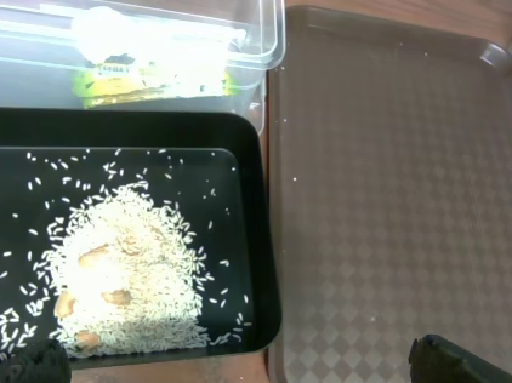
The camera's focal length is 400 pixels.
Euclidean distance, fingertips → the brown tray at pixel (426,246)? Answer: Approximately 31.0 centimetres
